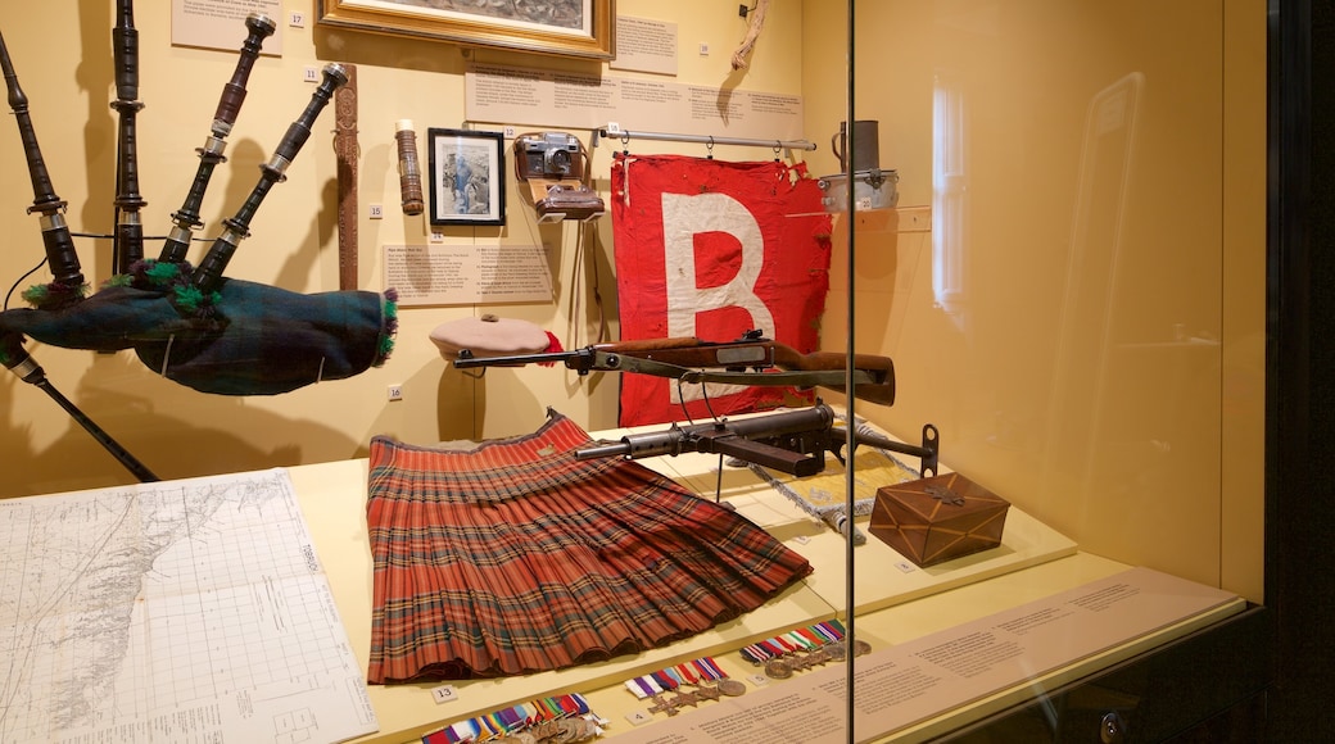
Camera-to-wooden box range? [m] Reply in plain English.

1.54 meters or so.

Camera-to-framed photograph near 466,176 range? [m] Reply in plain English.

2.50 meters or so.

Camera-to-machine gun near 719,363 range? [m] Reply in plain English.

2.15 meters or so.

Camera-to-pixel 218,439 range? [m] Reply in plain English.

2.22 meters or so.

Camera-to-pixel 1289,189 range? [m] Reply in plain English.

1.47 meters or so.

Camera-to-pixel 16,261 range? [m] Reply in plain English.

1.79 meters or so.

